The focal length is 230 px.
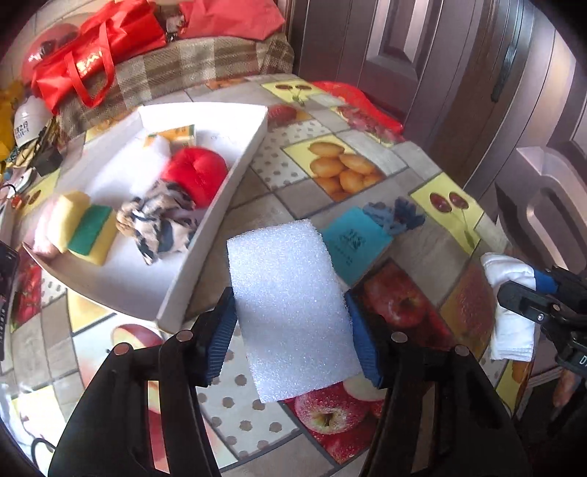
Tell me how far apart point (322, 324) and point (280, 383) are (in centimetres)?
3.4

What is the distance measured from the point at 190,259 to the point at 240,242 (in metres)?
0.054

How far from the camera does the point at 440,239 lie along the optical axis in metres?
0.225

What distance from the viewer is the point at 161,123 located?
298 mm

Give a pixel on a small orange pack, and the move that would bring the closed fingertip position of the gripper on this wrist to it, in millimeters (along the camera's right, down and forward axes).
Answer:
[176, 134], offset (-145, -170, 109)

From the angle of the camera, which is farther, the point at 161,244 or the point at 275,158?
the point at 275,158

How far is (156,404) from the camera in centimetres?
11.2

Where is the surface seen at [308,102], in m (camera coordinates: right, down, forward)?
(0.036, -0.269, 0.384)

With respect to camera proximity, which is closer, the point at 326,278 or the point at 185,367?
the point at 185,367

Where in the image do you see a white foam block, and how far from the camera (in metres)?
(290, 308), 0.100 metres

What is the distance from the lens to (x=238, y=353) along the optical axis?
147 millimetres

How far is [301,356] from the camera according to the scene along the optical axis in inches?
3.61

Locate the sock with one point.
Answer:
(512, 335)

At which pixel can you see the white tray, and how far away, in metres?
[206,250], 0.173 metres

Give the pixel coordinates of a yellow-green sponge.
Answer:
[88, 228]

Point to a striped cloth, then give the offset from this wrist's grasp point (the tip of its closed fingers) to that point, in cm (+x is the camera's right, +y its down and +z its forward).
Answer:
(161, 224), offset (-9.6, -4.7, 1.9)

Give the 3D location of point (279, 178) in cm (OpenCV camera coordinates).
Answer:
(-1.2, -7.2, 25.5)

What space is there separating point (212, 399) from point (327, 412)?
8.3cm

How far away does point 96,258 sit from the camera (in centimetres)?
15.3

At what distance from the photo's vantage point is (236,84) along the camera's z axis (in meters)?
0.421

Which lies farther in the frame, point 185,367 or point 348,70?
point 348,70

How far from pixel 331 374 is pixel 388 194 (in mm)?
231

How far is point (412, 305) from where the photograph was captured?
17.8cm
